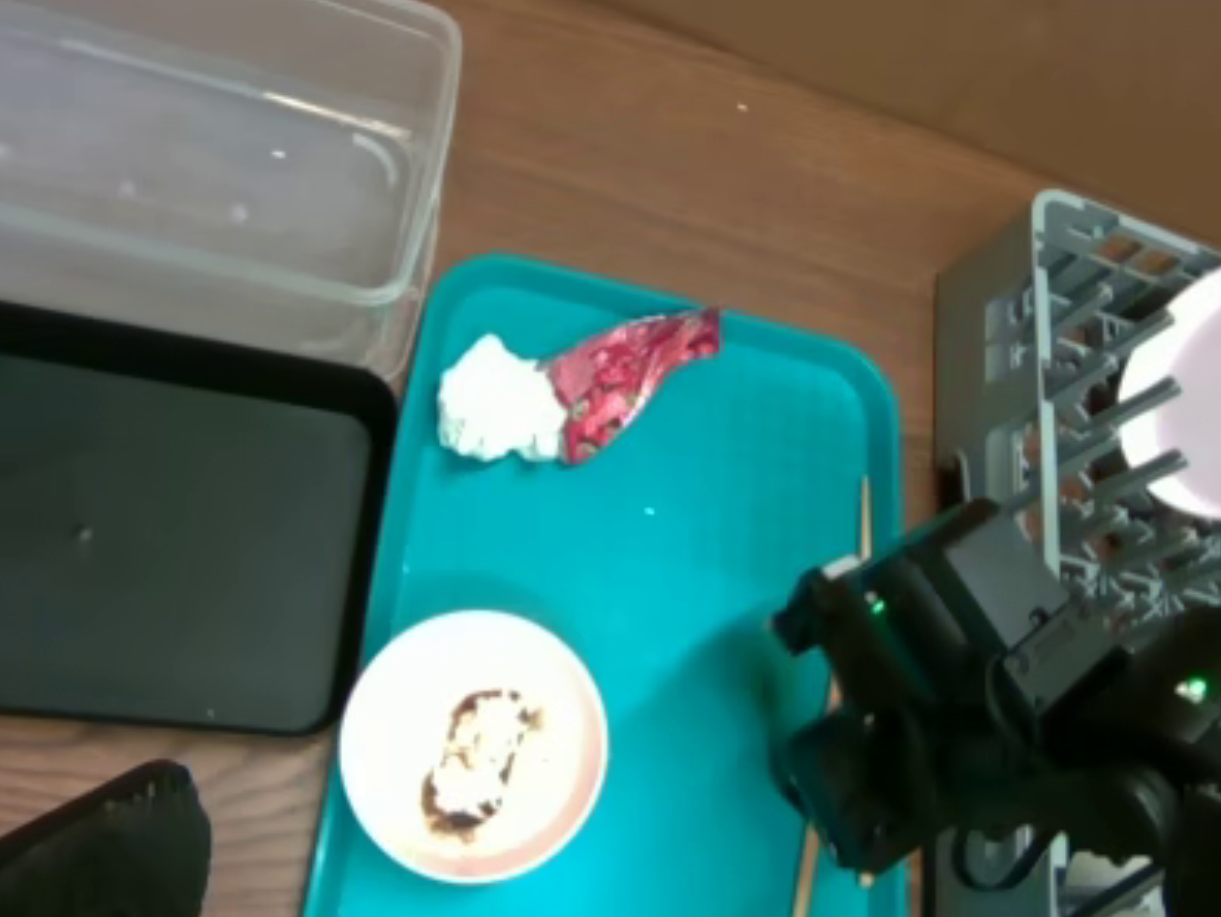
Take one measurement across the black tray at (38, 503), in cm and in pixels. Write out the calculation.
Real size ≈ 18.4 cm
Opposite edges: (25, 711), (54, 315)
Size in the image = sqrt((54 - 25)^2 + (711 - 315)^2) = 397 px
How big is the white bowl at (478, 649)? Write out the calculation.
Real size ≈ 12.2 cm
Opposite edges: (472, 611), (472, 881)
Size in the image = 881 - 611 = 270 px
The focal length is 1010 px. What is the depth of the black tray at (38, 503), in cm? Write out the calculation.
Depth = focal length * real size / size in the image = 1010 * 18.4 / 397 = 46.8 cm
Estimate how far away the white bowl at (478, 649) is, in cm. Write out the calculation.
Depth = focal length * real size / size in the image = 1010 * 12.2 / 270 = 45.6 cm
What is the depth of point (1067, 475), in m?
0.653
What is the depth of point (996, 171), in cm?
79.8
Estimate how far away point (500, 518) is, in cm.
54.7
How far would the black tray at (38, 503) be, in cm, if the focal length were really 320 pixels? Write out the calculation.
Depth = focal length * real size / size in the image = 320 * 18.4 / 397 = 14.8 cm
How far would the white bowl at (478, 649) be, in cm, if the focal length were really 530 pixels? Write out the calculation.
Depth = focal length * real size / size in the image = 530 * 12.2 / 270 = 23.9 cm
